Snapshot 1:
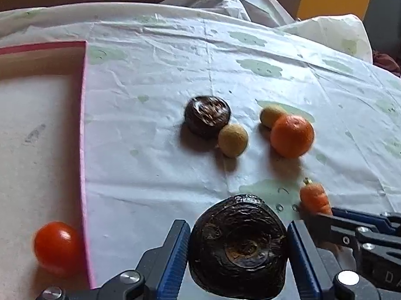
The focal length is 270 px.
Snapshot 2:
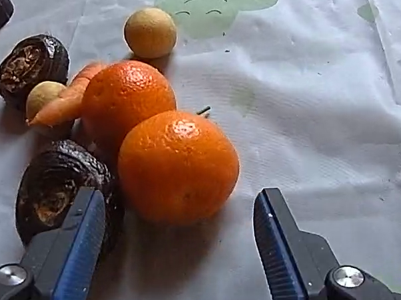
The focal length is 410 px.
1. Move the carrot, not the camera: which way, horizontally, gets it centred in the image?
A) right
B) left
A)
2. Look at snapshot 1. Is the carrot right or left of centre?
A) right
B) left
A)
